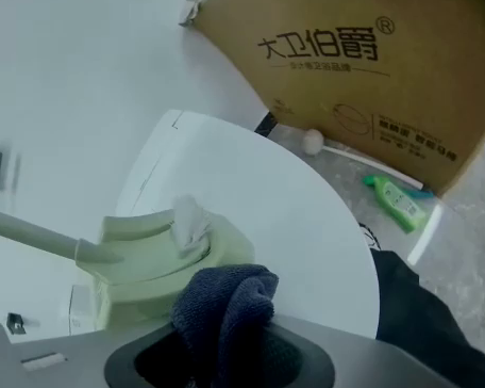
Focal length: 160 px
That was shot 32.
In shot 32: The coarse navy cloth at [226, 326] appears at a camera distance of 2.5 inches.
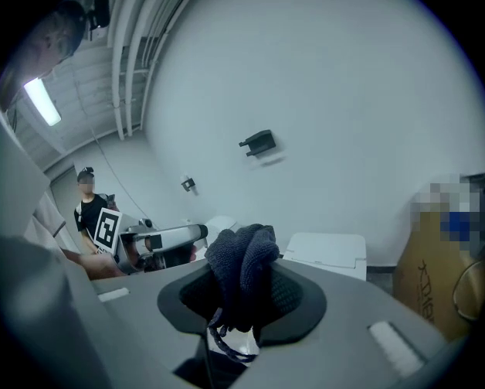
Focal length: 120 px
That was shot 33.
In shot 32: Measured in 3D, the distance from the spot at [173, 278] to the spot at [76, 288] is 33.1 inches.
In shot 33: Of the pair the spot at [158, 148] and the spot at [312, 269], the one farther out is the spot at [158, 148].
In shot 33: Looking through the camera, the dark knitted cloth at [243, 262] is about 3.2 inches away.
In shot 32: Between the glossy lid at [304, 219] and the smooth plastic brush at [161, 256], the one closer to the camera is the smooth plastic brush.
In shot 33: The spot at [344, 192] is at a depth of 19.7 inches.
